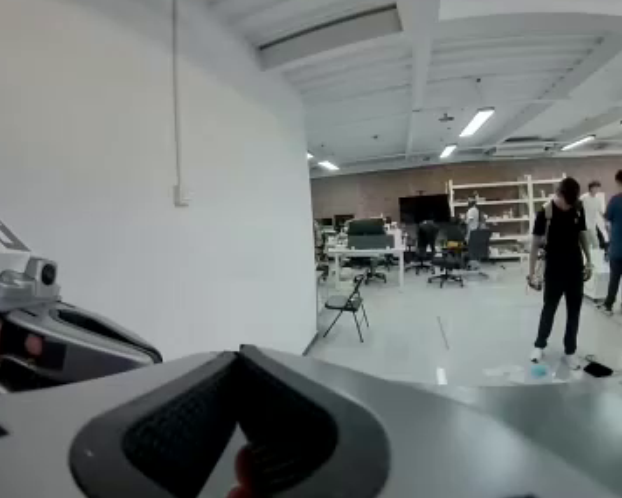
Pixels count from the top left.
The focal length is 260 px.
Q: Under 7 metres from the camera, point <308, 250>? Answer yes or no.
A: yes
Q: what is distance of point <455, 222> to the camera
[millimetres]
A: Somewhere near 5548 millimetres.
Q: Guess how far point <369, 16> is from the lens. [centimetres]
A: Point <369, 16> sits about 148.8 centimetres away.
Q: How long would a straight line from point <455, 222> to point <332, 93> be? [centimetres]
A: roughly 410.3 centimetres
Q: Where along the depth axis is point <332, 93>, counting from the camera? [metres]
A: Its depth is about 2.848 metres.
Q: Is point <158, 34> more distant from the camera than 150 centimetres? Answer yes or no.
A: no
